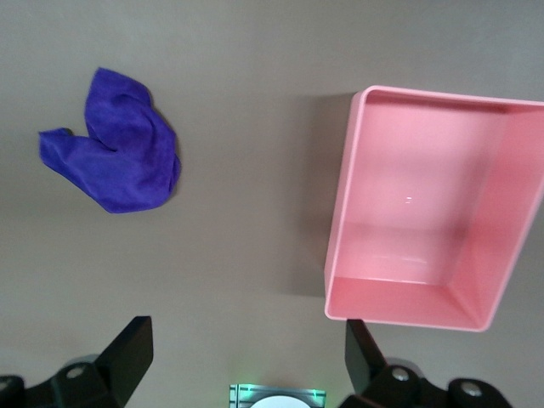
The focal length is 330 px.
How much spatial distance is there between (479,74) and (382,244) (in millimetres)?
281

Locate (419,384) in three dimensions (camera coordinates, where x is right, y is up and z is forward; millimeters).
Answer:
(45, -55, 100)

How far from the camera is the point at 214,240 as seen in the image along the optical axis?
1.806 ft

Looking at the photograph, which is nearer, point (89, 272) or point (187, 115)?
point (187, 115)

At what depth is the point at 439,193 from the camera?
1.661 ft

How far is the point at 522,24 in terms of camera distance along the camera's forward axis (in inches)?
16.66

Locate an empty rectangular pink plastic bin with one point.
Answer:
(340, 246)

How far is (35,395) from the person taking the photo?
10.1 centimetres

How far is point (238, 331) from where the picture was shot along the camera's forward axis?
617 mm

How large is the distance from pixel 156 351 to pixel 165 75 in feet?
1.68

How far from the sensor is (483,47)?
1.423ft

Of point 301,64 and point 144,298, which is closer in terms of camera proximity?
point 301,64

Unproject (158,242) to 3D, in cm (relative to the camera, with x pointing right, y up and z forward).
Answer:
(-19.5, -6.3, 55.4)

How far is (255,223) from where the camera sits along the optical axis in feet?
1.76

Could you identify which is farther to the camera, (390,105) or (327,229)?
(327,229)

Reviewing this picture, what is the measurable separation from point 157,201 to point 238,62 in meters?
0.24

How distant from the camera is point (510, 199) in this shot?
0.45 m

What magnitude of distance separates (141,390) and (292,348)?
338 millimetres
